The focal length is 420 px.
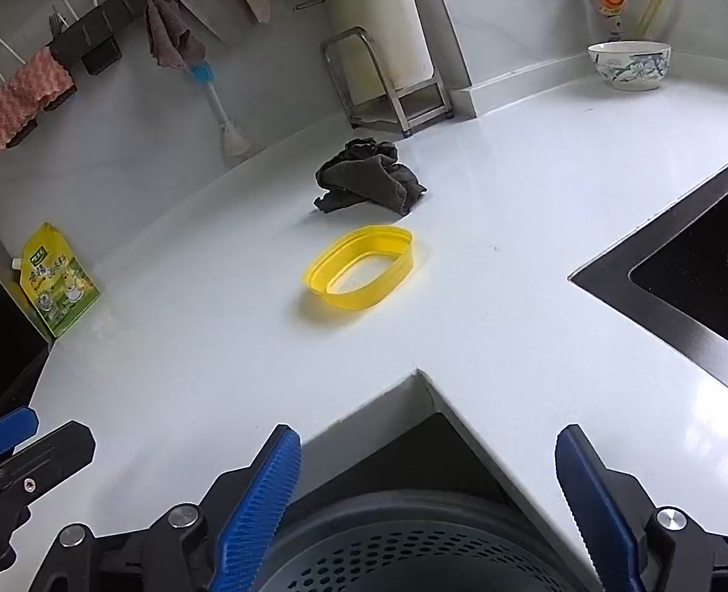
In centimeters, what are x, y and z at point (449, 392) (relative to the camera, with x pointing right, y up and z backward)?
(3.8, -4.4, -18.4)

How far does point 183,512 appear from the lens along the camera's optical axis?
7.4 cm

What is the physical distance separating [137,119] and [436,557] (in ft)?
2.37

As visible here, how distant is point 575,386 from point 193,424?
224mm

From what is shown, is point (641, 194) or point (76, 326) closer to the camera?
point (641, 194)

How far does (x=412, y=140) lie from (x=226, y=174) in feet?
1.11

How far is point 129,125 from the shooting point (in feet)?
1.88

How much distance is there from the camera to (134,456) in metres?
0.25

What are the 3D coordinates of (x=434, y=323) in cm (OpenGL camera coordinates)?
(3.8, -1.5, -22.4)

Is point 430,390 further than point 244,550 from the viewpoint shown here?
Yes

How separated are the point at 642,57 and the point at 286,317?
494 millimetres

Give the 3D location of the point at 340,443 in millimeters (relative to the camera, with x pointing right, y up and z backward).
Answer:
(-14, -76, -206)

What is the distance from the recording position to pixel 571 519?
11.5cm

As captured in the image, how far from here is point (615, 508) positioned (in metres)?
0.07

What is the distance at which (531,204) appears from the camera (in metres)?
0.28

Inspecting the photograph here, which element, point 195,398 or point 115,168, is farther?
point 115,168

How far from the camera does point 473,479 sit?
0.21 m

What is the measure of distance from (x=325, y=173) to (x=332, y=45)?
0.35 metres

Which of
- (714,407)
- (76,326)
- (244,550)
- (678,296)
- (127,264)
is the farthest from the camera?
(127,264)

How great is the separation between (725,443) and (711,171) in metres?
0.24

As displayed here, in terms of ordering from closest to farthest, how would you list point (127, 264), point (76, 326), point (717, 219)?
point (717, 219)
point (76, 326)
point (127, 264)

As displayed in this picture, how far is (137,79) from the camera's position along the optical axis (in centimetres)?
54.5

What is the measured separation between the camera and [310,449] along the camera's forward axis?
0.657 ft
